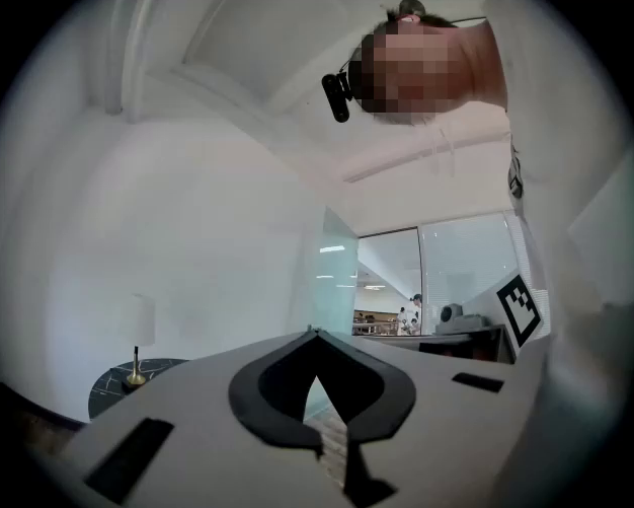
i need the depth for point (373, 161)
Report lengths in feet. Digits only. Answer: 6.4
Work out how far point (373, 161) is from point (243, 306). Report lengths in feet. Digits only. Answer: 7.8
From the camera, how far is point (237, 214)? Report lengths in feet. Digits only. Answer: 3.4
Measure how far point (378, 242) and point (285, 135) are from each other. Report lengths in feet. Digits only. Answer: 6.2
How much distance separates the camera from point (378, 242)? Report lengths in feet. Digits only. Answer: 7.0
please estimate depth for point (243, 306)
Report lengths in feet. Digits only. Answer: 3.3
